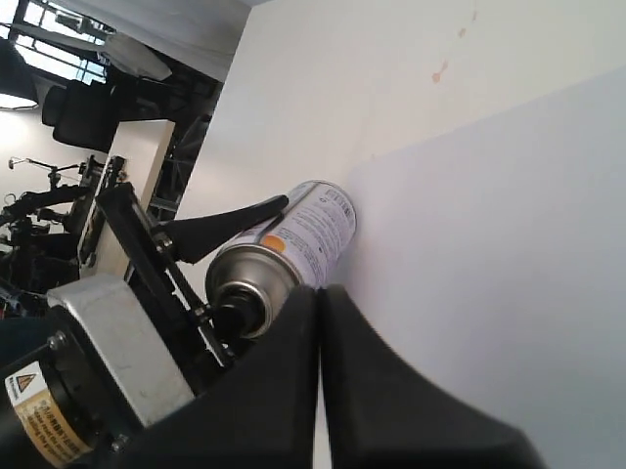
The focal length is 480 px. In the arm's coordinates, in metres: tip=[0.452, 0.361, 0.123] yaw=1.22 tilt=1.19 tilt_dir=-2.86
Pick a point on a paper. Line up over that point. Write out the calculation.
Paper: pixel (483, 266)
Spot straight below the gripper: (598, 396)
Offset right in the picture ≈ -0.039 m
Offset up in the picture ≈ 0.067 m
Picture right, in the arm's axes = (cos(yaw), sin(yaw)) = (cos(1.22), sin(1.22)) = (0.344, 0.939)
Picture up, in the arm's axes = (-sin(yaw), cos(yaw)) = (-0.939, 0.344)
Move = offset right × picture right + offset up × picture up = -0.039 × (0.344, 0.939) + 0.067 × (-0.939, 0.344) = (-0.076, -0.014) m
Target = tip + move = (0.452, 0.361) + (-0.076, -0.014) = (0.376, 0.347) m
Distance to move = √((-0.076)² + (-0.014)²) = 0.077 m
Lined up before the move (within 0.02 m)? 0.077 ≥ 0.02, so no
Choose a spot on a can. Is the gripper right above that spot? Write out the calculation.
Can: pixel (291, 249)
Spot straight below the gripper: (598, 396)
Offset right in the picture ≈ -0.080 m
Offset up in the picture ≈ 0.067 m
Picture right, in the arm's axes = (cos(yaw), sin(yaw)) = (cos(1.22), sin(1.22)) = (0.344, 0.939)
Picture up, in the arm's axes = (-sin(yaw), cos(yaw)) = (-0.939, 0.344)
Move = offset right × picture right + offset up × picture up = -0.080 × (0.344, 0.939) + 0.067 × (-0.939, 0.344) = (-0.090, -0.052) m
Target = tip + move = (0.452, 0.361) + (-0.090, -0.052) = (0.362, 0.309) m
Distance to move = √((-0.090)² + (-0.052)²) = 0.104 m
Lined up (within 0.02 m)? 0.104 ≥ 0.02, so no
